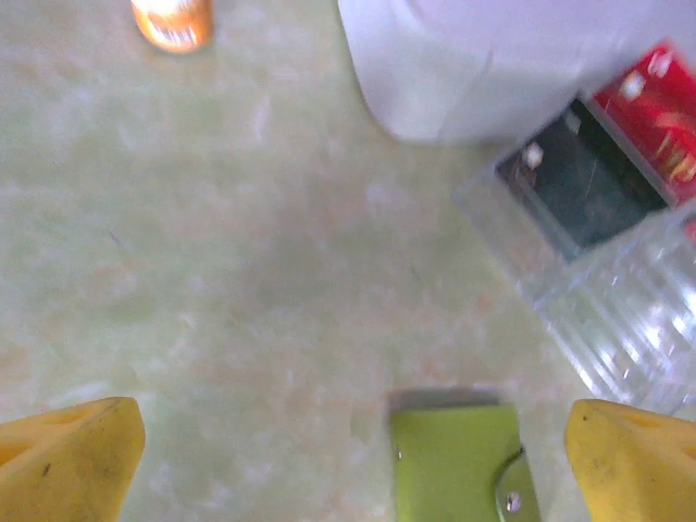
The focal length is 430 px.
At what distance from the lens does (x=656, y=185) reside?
9.53 inches

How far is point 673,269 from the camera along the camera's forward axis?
10.95 inches

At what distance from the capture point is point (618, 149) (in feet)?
0.829

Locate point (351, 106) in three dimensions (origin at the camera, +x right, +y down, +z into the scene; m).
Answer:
(0.003, -0.119, 0.328)

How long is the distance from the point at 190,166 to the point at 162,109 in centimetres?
4.9

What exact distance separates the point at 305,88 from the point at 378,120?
61 mm

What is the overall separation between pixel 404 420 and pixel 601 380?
0.156 meters

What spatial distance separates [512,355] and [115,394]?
0.808ft

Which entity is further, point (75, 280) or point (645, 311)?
point (645, 311)

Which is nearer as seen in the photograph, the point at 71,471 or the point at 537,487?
the point at 71,471

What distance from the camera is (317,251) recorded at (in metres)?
0.283

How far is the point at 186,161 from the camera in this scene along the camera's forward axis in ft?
0.927

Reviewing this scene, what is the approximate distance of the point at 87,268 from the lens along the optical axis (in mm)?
247

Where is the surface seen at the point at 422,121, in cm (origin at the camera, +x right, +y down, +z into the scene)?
(5.3, -10.0, 30.5)

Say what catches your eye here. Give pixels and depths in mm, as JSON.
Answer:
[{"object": "card holder", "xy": [457, 462], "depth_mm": 242}]

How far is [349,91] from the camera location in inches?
13.05

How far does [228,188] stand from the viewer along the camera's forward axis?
0.929ft
